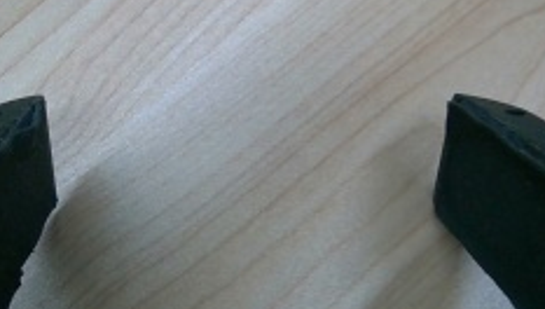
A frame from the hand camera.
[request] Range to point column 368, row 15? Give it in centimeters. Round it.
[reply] ~12 centimeters.
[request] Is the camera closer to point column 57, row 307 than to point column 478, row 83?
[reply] Yep.
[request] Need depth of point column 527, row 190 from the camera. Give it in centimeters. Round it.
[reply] ~8 centimeters.
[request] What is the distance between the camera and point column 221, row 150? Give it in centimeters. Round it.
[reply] ~11 centimeters.
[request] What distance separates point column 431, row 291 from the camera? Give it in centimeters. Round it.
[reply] ~10 centimeters.
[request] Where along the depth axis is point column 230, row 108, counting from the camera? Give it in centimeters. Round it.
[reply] ~11 centimeters.
